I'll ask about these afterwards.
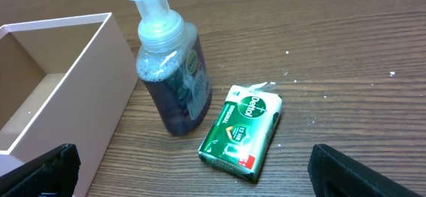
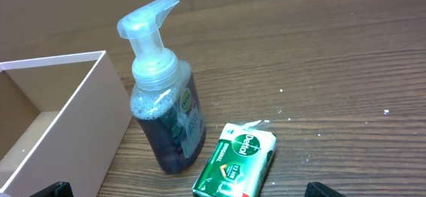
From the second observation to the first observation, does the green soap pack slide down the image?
No
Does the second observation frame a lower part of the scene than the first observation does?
No
